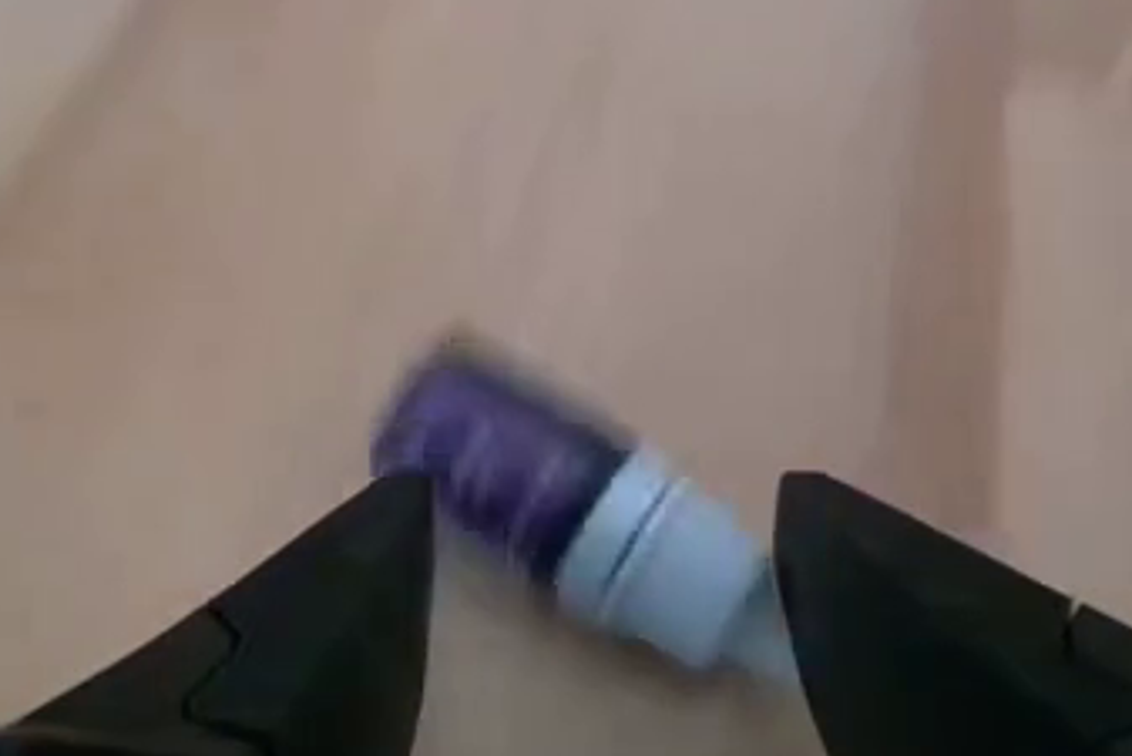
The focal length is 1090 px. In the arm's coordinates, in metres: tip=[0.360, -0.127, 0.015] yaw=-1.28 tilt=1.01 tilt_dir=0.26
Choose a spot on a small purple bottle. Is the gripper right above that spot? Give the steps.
Small purple bottle: pixel (572, 498)
Going straight down, the gripper lands at: (607, 554)
Offset right in the picture ≈ -0.004 m
Offset up in the picture ≈ 0.005 m
Picture right, in the arm's axes = (cos(yaw), sin(yaw)) = (cos(-1.28), sin(-1.28)) = (0.287, -0.958)
Picture up, in the arm's axes = (-sin(yaw), cos(yaw)) = (0.958, 0.287)
Move = offset right · picture right + offset up · picture up = -0.004 · (0.287, -0.958) + 0.005 · (0.958, 0.287) = (0.004, 0.005) m
New position = tip + move = (0.360, -0.127) + (0.004, 0.005) = (0.364, -0.122) m
Distance to move = √(0.004² + 0.005²) = 0.006 m
Lined up (within 0.02 m)? 0.006 < 0.02, so yes
